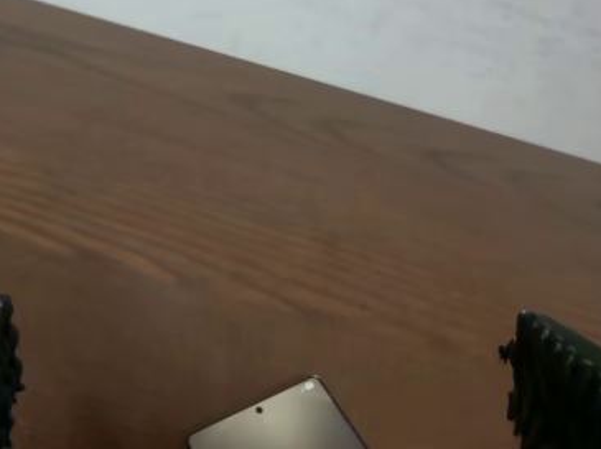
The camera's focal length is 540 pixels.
In this picture, how far from the camera is the phone @ (295, 421)? Use cm.

25.2 cm.

For the phone @ (295, 421), what's the left/right correction for the gripper? Use cm.

Right by 0.8 cm.

For alignment with the phone @ (295, 421), how much vertical motion in the tool frame does the gripper need? Use cm.

Down by 15.3 cm.

